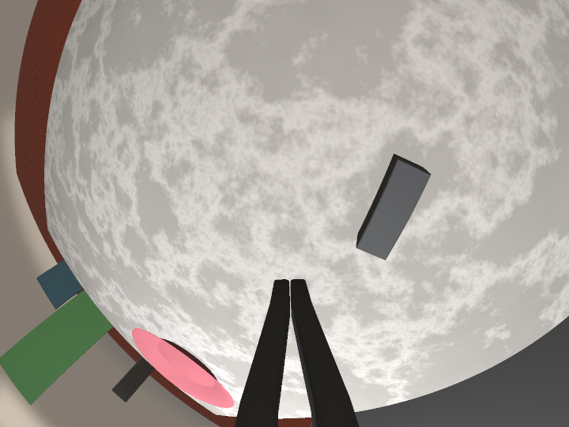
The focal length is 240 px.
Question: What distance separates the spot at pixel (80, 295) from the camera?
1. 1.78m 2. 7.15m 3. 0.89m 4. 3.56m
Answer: 1

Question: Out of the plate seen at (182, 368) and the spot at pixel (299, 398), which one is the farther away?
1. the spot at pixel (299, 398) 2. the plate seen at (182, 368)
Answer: 2

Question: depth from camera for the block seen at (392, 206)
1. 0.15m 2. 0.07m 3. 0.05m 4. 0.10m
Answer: 4

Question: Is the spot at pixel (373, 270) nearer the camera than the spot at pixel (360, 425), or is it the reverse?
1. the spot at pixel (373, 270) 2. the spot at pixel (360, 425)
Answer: 1

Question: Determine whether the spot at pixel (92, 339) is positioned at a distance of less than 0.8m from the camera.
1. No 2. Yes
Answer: 1

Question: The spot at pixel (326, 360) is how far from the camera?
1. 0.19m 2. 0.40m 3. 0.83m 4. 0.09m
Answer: 4

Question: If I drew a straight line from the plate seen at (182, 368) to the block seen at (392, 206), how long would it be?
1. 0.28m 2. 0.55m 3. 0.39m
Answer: 3

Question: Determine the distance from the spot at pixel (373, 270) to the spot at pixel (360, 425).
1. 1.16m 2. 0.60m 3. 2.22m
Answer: 2

